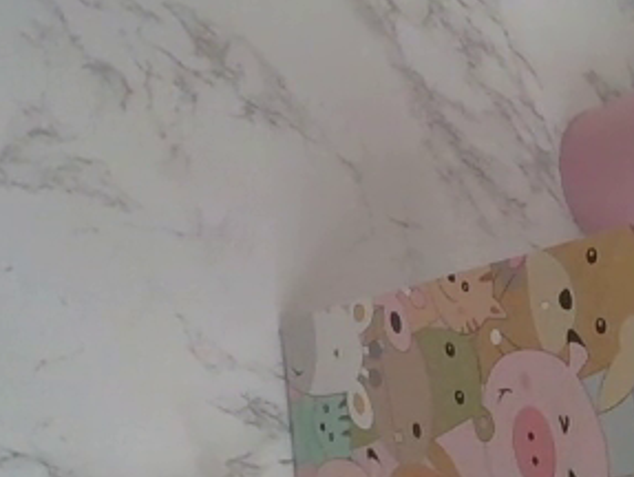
(1) Is it the case that point 365,177 lies farther from the camera than point 54,325? (yes/no)
Solution: yes
(2) Which sits closer to the camera, point 590,475 or point 299,431, in this frame?
Solution: point 590,475
(3) Would you say point 473,224 or point 241,87 is farther from the camera?
Solution: point 473,224
